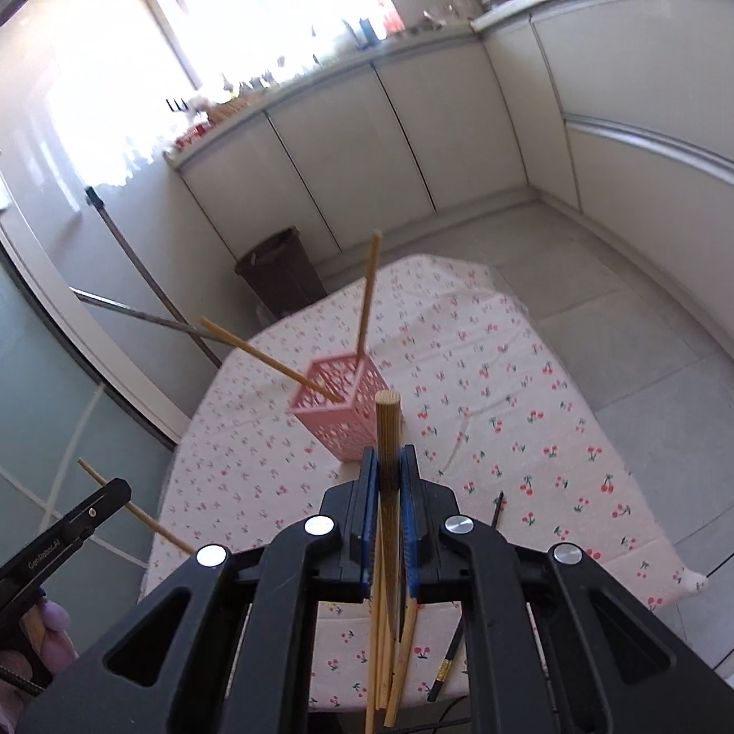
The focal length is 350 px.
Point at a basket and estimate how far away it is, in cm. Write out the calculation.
Location: (343, 427)
Edges: (312, 433), (378, 371)
Span in the image = sqrt((378 - 312)^2 + (433 - 371)^2) = 91 px
True span ≈ 9.4 cm
Depth = focal length * true span / span in the image = 350 * 9.4 / 91 = 36.2 cm
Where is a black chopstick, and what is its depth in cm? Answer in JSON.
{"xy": [453, 651], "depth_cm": 20.7}
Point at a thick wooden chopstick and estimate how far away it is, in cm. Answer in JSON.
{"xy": [318, 388], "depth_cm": 35.8}
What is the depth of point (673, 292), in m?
0.62
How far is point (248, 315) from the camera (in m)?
1.25
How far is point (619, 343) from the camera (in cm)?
64.1
